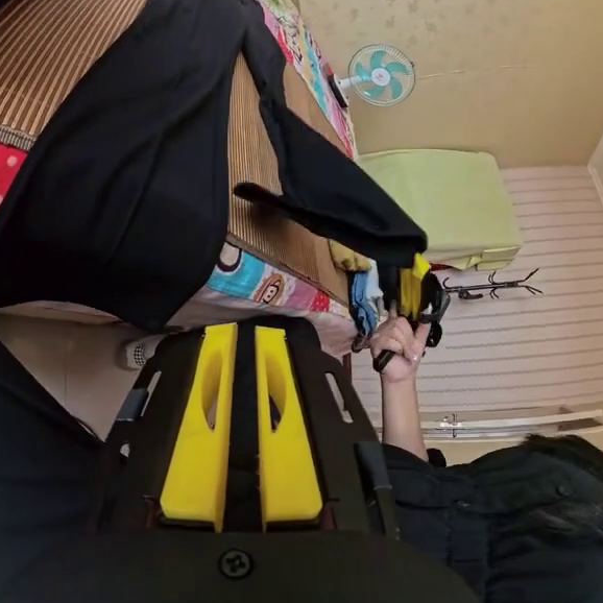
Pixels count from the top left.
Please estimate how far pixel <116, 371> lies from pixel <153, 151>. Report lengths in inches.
27.7
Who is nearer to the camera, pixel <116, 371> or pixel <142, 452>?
pixel <142, 452>
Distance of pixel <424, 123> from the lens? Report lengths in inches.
71.5
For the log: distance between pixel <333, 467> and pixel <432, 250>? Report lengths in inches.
86.2
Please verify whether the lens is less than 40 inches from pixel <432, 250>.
no
